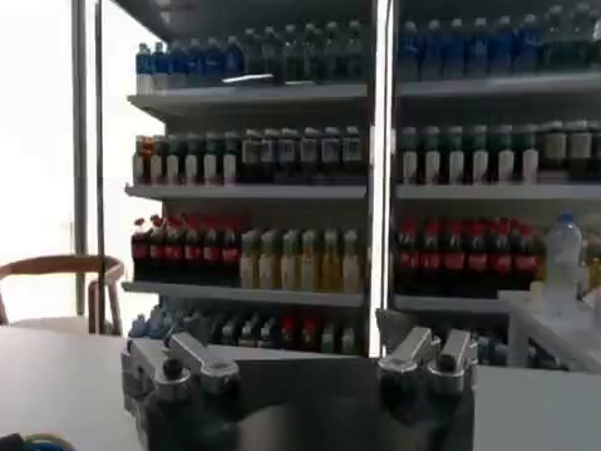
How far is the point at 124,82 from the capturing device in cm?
216.5

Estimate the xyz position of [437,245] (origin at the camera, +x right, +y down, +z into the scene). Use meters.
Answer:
(0.442, 0.066, 1.360)

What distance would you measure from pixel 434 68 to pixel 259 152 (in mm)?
649

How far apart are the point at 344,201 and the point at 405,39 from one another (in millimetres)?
635

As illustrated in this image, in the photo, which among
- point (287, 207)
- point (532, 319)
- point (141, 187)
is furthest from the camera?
point (287, 207)

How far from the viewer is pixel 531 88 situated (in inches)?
51.33

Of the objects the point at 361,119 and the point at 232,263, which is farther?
the point at 361,119

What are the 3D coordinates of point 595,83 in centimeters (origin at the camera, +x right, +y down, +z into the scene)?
(88.5, -42.5, 127.8)

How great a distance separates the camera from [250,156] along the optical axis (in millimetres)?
1472

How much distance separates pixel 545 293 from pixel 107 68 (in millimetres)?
2225

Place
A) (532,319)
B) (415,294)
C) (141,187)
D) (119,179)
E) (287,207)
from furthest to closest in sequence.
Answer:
1. (119,179)
2. (287,207)
3. (141,187)
4. (415,294)
5. (532,319)

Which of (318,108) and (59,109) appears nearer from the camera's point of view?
(318,108)

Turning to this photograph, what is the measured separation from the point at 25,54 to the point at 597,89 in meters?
2.67

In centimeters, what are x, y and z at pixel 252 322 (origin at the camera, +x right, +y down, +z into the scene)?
(-17.8, 35.9, 153.4)

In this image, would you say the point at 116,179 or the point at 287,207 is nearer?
the point at 287,207

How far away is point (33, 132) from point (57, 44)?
1.632 ft

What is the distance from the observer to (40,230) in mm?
2308

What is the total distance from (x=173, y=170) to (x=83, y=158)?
102.1cm

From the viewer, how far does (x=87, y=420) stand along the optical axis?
1.447 ft

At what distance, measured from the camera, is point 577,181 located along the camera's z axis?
4.355 feet

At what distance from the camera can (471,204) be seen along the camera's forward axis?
1606mm

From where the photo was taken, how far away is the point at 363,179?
1424 millimetres

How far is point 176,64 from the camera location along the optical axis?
5.072ft
